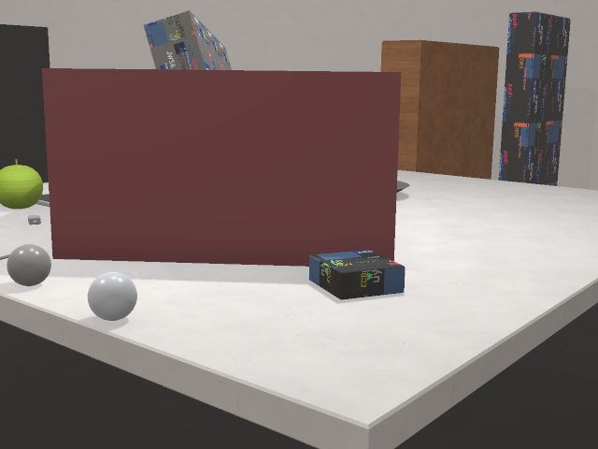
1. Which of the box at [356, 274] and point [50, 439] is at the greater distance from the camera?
point [50, 439]
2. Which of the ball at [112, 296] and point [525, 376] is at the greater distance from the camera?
point [525, 376]
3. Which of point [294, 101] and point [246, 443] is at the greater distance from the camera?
point [246, 443]
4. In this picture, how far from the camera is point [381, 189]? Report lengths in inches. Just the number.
32.4
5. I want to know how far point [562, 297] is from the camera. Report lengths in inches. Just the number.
29.0
